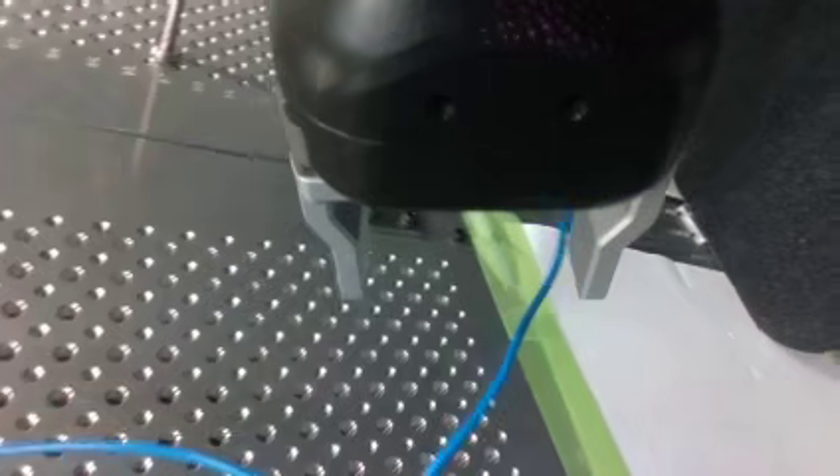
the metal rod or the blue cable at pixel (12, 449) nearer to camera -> The blue cable, by the look of it.
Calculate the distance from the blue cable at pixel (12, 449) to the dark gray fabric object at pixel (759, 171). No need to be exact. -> Somewhere around 63 centimetres.
